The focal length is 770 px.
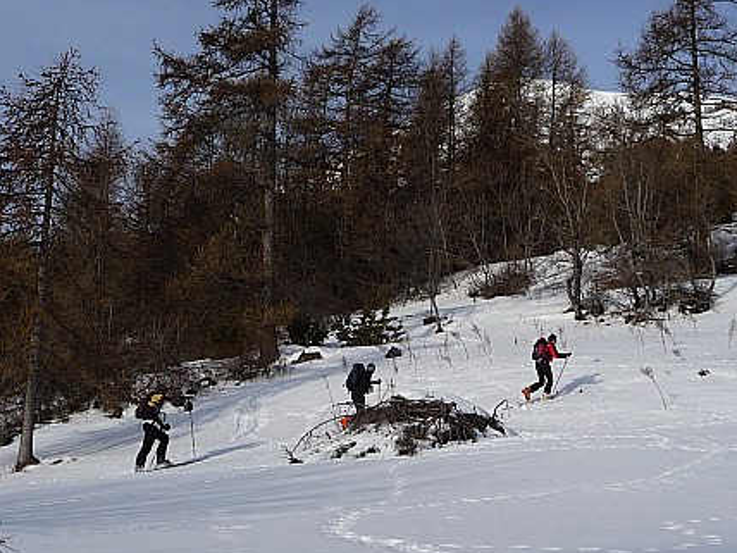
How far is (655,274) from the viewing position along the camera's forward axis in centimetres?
2431

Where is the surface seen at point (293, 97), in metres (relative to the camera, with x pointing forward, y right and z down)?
(23.51, -2.19, -5.31)

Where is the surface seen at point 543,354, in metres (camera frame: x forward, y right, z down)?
(15.72, 3.63, 1.61)

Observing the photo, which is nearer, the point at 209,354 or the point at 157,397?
the point at 157,397

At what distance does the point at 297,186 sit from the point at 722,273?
50.6ft

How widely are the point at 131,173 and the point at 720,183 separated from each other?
75.0ft

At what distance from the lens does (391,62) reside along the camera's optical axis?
34750 millimetres

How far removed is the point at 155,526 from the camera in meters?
6.85

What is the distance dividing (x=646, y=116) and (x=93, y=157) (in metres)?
20.8

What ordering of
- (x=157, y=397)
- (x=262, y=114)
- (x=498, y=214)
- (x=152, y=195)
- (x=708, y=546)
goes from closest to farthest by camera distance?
(x=708, y=546)
(x=157, y=397)
(x=262, y=114)
(x=152, y=195)
(x=498, y=214)

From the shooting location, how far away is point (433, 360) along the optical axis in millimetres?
21284

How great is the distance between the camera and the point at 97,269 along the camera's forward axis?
65.9 feet

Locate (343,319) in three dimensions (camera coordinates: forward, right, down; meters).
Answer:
(28.35, -0.88, 1.60)

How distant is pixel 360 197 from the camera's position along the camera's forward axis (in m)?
32.2

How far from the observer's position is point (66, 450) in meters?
18.5

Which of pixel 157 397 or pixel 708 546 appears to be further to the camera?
pixel 157 397

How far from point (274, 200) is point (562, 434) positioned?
13386 millimetres

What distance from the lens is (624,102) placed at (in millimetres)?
30824

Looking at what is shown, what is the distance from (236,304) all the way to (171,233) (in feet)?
19.2

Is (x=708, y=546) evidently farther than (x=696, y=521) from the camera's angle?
No

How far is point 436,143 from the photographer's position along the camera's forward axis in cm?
3453

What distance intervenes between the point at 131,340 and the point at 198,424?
681 cm

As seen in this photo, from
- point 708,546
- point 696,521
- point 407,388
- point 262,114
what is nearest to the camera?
point 708,546
